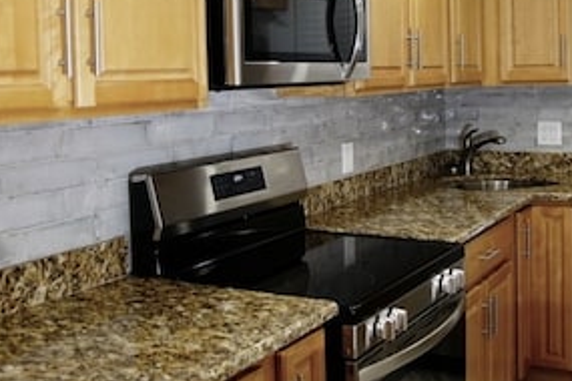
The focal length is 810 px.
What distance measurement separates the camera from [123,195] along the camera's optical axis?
7.57ft

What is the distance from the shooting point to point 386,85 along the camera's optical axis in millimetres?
3007

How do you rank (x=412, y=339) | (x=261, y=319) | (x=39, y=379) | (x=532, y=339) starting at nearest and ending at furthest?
1. (x=39, y=379)
2. (x=261, y=319)
3. (x=412, y=339)
4. (x=532, y=339)

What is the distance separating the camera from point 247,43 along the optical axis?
2.15m

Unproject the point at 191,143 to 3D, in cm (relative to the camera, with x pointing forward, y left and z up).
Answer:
(257, 29, 15)

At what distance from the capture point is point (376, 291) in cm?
212

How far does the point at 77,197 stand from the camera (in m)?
2.18

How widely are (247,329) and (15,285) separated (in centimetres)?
59

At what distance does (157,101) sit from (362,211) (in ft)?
4.66

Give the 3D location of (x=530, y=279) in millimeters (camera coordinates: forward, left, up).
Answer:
(3598, -1096, -401)

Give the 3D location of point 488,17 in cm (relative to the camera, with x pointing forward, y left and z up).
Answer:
(383, -98, 84)

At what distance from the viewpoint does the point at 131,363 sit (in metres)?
1.62

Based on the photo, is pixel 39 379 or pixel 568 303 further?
pixel 568 303

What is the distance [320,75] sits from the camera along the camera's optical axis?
8.02 feet

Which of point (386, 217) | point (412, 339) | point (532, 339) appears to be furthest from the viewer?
point (532, 339)

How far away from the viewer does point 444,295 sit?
8.27 ft

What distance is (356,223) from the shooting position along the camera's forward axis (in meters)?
2.97

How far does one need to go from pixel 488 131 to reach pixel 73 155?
2.64m

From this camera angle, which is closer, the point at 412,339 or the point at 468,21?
the point at 412,339

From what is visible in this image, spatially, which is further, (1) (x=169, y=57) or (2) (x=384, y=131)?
(2) (x=384, y=131)

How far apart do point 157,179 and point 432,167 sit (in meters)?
2.12

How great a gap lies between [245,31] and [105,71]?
0.47 meters

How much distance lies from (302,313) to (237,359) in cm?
30
